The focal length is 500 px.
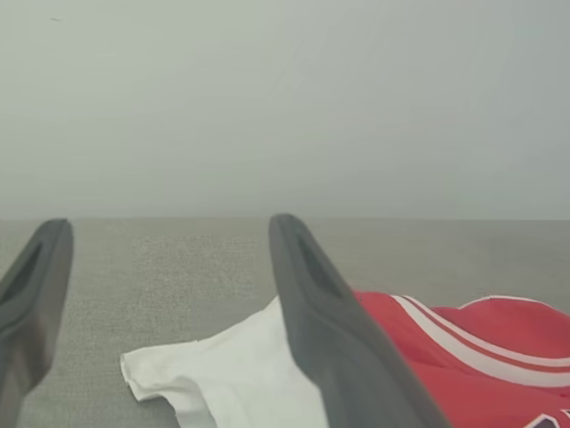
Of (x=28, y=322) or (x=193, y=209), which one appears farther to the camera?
(x=193, y=209)

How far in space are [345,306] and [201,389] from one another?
0.189 meters

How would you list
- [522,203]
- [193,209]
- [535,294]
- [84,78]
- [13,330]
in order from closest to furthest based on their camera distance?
[13,330]
[535,294]
[84,78]
[193,209]
[522,203]

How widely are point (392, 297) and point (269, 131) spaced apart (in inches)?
14.32

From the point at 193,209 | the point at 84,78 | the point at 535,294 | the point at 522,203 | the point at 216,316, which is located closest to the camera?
the point at 216,316

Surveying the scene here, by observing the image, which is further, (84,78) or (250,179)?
(250,179)

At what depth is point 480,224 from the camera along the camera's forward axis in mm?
578

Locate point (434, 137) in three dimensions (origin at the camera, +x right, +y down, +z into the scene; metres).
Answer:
(0.210, -0.110, 0.756)

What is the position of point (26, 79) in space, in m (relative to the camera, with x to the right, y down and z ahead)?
(-0.304, -0.160, 0.542)

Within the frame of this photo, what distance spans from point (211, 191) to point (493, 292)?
1.234 feet

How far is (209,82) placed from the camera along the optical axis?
61.4 cm

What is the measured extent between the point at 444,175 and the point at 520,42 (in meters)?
0.206

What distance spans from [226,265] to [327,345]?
33.1 centimetres

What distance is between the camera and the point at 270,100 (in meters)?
0.650

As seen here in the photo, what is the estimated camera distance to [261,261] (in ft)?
1.364

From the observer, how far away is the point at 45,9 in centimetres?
51.6

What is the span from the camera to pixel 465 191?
2.686ft

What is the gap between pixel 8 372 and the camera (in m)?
0.068

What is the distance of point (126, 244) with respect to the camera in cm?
41.4

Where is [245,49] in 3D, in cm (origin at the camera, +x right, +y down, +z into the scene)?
(-4.9, -20.4, 60.9)

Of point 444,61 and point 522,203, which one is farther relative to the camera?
point 522,203

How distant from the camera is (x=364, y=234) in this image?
50.2cm

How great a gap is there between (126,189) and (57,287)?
0.587 meters
